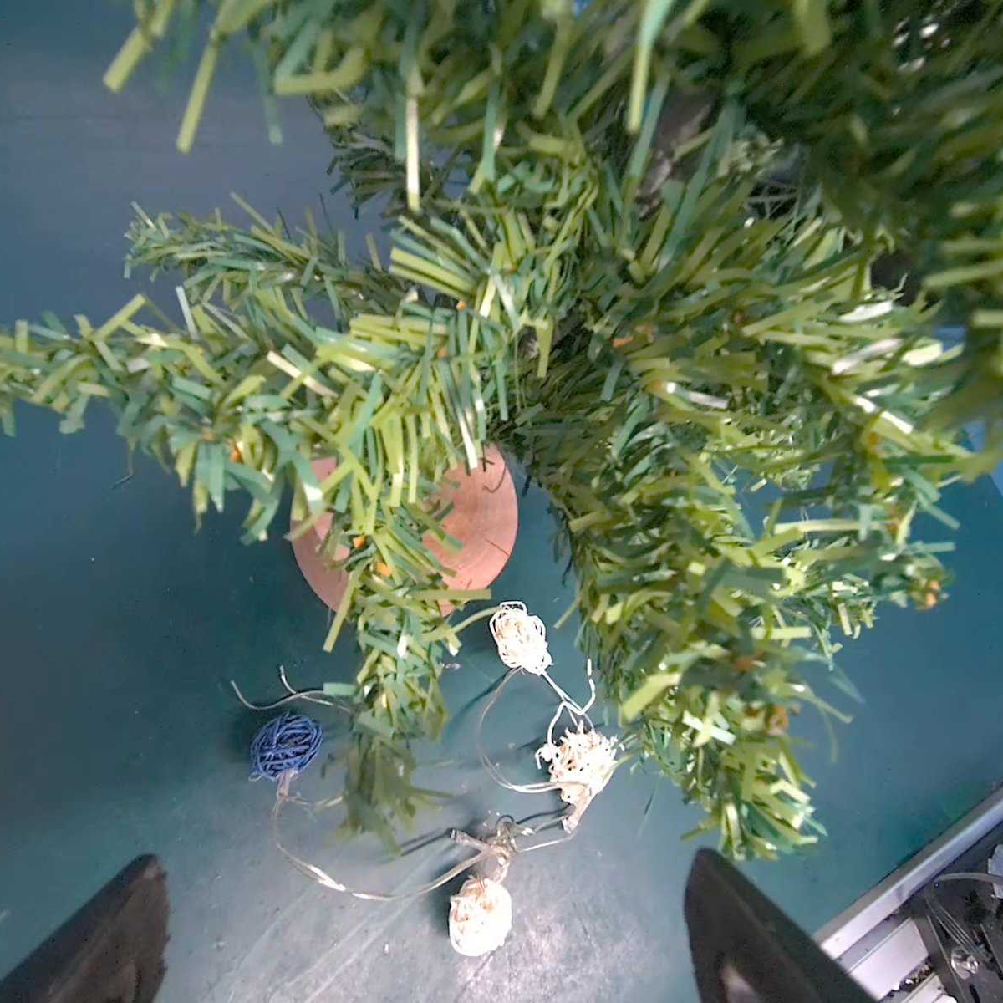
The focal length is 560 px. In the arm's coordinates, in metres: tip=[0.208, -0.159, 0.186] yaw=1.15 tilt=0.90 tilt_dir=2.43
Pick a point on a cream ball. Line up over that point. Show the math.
Cream ball: at (478, 917)
Where the gripper would land: (293, 809)
Error right in the picture ≈ 0.081 m
Error up in the picture ≈ -0.042 m
Picture right, in the arm's axes = (cos(yaw), sin(yaw)) = (cos(1.15), sin(1.15)) = (0.408, 0.913)
Picture up, in the arm's axes = (-sin(yaw), cos(yaw)) = (-0.913, 0.408)
Move = error right * picture right + error up * picture up = 0.081 * (0.408, 0.913) + (-0.042) * (-0.913, 0.408) = (0.071, 0.057) m
Target = tip + move = (0.208, -0.159) + (0.071, 0.057) = (0.279, -0.102) m
Length of the move = sqrt(0.071^2 + 0.057^2) = 0.091 m
Lined up already (within 0.02 m)? 0.091 >= 0.02, so no
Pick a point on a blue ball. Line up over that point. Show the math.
Blue ball: at (286, 744)
Where the gripper would land: (293, 809)
Error right in the picture ≈ -0.008 m
Error up in the picture ≈ 0.024 m
Picture right, in the arm's axes = (cos(yaw), sin(yaw)) = (cos(1.15), sin(1.15)) = (0.408, 0.913)
Picture up, in the arm's axes = (-sin(yaw), cos(yaw)) = (-0.913, 0.408)
Move = error right * picture right + error up * picture up = -0.008 * (0.408, 0.913) + 0.024 * (-0.913, 0.408) = (-0.025, 0.002) m
Target = tip + move = (0.208, -0.159) + (-0.025, 0.002) = (0.183, -0.157) m
Length of the move = sqrt((-0.025)^2 + 0.002^2) = 0.025 m
Lined up already (within 0.02 m)? 0.025 >= 0.02, so no
